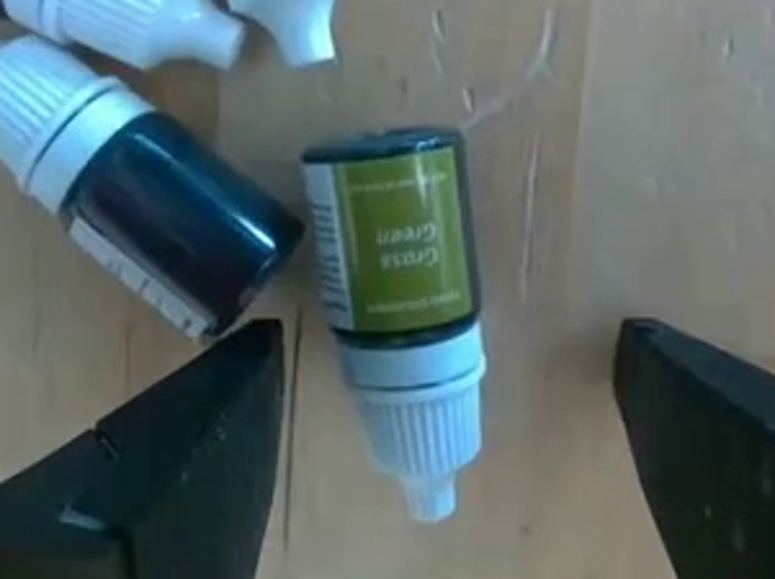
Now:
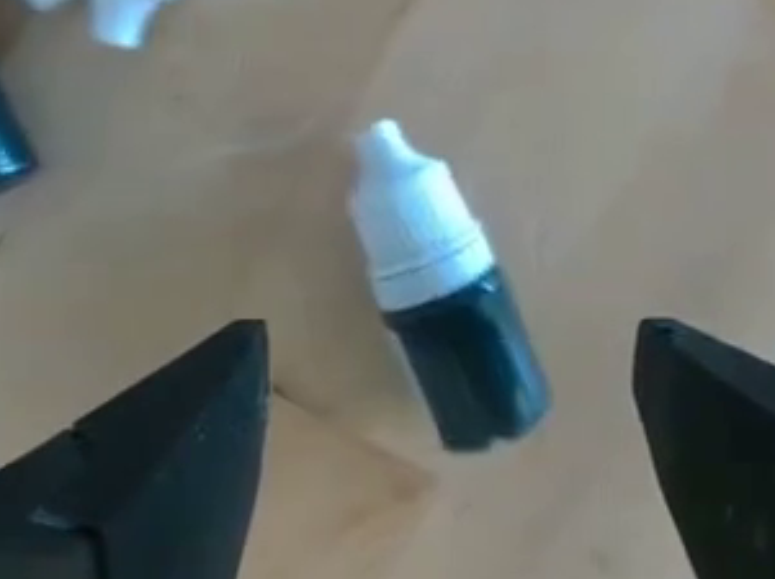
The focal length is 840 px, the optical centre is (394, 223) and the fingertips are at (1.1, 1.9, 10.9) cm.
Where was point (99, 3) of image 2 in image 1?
[276, 29]
